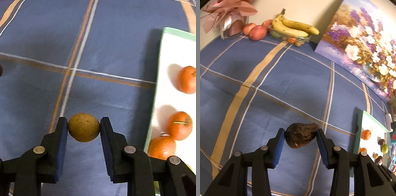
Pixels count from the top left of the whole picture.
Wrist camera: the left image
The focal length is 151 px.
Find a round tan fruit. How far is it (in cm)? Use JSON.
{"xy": [83, 127], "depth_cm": 11.1}
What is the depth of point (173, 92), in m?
0.180
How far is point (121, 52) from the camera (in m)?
0.223
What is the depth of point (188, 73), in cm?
15.7
